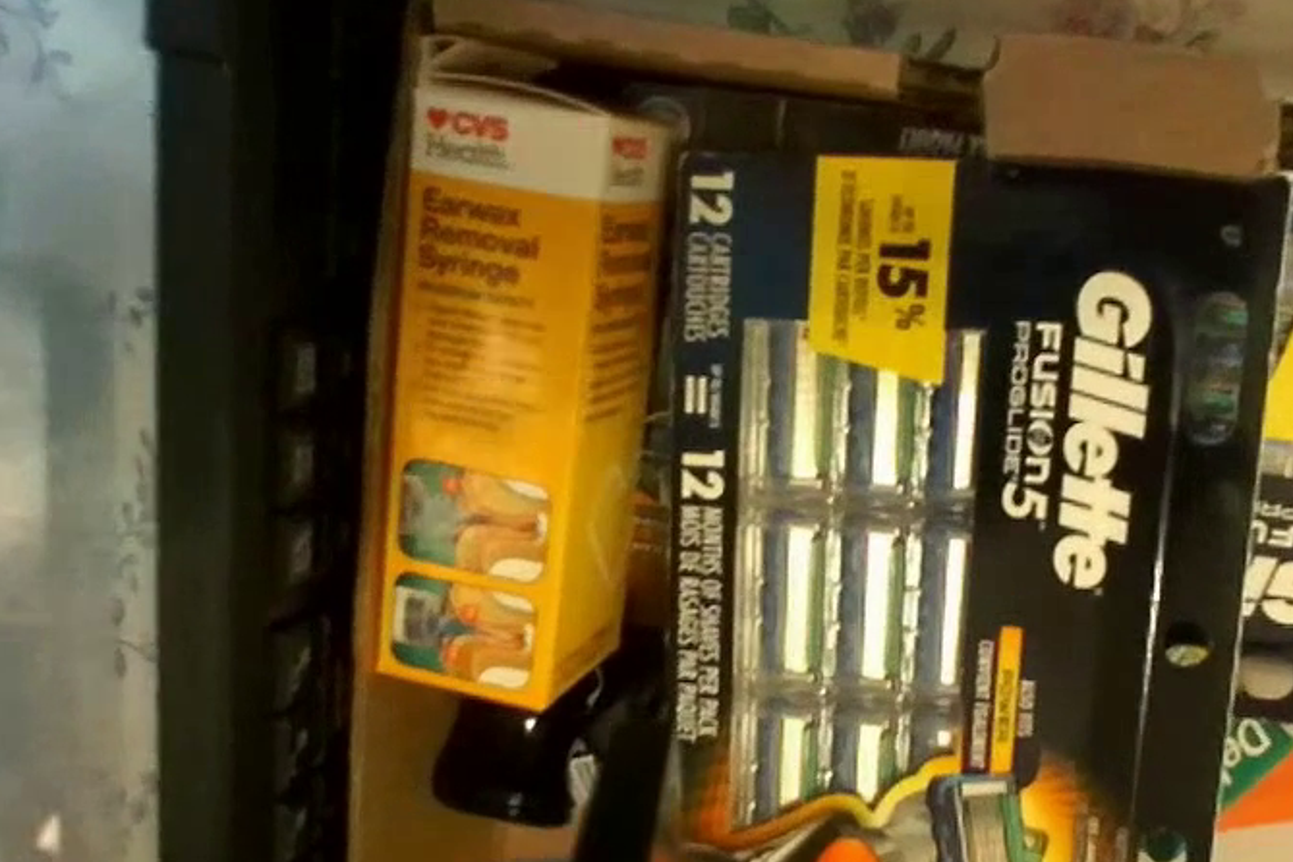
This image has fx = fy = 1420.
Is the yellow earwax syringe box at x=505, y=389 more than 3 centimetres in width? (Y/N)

Y

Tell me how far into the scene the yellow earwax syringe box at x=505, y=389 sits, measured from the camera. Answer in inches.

11.9 inches

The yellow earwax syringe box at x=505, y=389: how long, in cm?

13.2 centimetres

